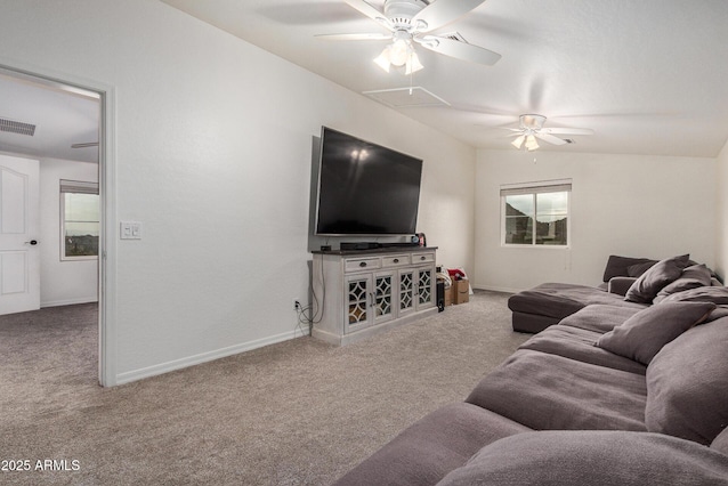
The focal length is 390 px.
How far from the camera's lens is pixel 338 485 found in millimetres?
960

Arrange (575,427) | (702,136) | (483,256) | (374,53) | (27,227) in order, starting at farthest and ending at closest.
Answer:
(483,256) → (27,227) → (702,136) → (374,53) → (575,427)

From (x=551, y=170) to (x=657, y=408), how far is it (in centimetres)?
565

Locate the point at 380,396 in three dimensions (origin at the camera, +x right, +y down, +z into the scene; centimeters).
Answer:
(10, 96, 242)

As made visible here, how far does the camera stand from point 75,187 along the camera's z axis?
5853 millimetres

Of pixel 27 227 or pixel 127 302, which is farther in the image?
pixel 27 227

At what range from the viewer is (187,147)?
115 inches

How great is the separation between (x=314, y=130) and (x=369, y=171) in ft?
2.38

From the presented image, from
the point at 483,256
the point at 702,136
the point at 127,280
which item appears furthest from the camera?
the point at 483,256

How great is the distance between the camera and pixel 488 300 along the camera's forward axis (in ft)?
18.9

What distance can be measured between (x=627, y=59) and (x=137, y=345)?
3810mm

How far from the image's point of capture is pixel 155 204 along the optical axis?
2752 mm

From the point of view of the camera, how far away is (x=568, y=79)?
10.1ft

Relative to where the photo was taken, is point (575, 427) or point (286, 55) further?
point (286, 55)

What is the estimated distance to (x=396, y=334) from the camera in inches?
153

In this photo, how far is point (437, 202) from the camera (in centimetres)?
586

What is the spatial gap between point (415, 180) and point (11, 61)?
12.6 feet

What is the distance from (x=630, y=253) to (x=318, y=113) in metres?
4.77

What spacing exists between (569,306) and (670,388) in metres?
2.63

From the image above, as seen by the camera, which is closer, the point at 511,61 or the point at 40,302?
the point at 511,61

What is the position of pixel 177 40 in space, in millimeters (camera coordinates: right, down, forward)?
(-1366, -1483, 2827)

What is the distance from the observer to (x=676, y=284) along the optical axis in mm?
2996

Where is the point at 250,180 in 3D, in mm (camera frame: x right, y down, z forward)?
(-984, -539, 3343)
